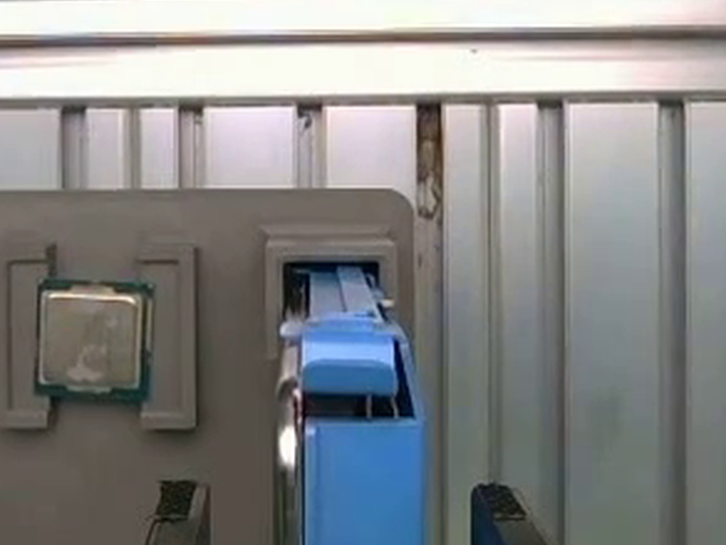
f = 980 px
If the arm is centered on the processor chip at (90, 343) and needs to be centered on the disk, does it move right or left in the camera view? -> right
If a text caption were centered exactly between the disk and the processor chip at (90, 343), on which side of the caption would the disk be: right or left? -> right
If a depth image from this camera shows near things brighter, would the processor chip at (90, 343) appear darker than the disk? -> yes
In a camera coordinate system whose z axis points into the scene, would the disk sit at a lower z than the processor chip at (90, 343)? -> yes
